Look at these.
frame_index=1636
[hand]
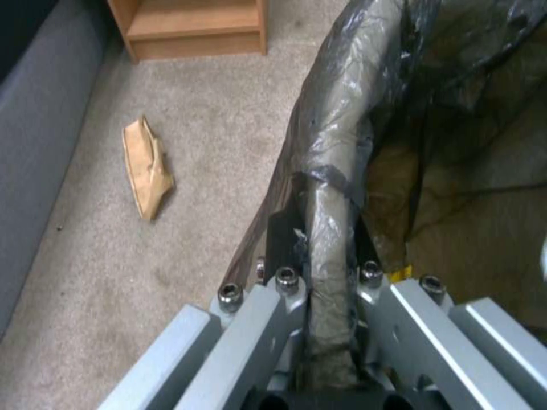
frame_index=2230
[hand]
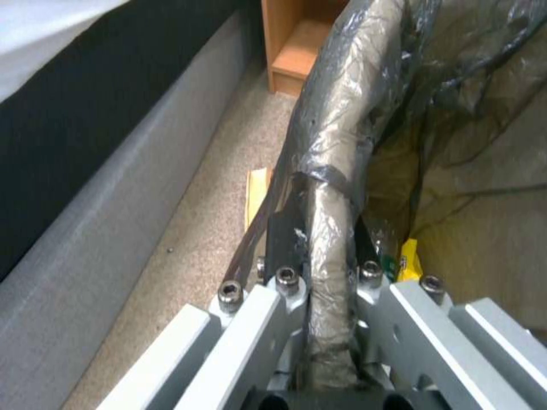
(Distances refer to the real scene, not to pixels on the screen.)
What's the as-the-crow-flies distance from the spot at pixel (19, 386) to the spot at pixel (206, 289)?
27.7 cm.
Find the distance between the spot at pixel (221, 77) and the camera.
69.1 cm.
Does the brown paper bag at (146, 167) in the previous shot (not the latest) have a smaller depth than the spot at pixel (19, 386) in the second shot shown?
No.
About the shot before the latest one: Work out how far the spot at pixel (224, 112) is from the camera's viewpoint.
70.6 cm.
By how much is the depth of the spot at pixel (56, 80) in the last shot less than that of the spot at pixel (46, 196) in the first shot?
26.0 cm.
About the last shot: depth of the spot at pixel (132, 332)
51.1 cm.
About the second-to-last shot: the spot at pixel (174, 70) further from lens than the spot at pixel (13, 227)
Yes.
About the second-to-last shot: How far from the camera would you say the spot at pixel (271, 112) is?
69.4 cm.
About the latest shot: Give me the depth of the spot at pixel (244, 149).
69.5 cm.
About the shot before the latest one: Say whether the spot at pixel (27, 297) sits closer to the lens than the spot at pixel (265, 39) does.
Yes.
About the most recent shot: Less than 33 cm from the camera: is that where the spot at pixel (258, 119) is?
No.
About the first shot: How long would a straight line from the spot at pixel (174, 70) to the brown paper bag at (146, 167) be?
30.4 cm.
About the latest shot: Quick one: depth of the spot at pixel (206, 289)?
53.6 cm.
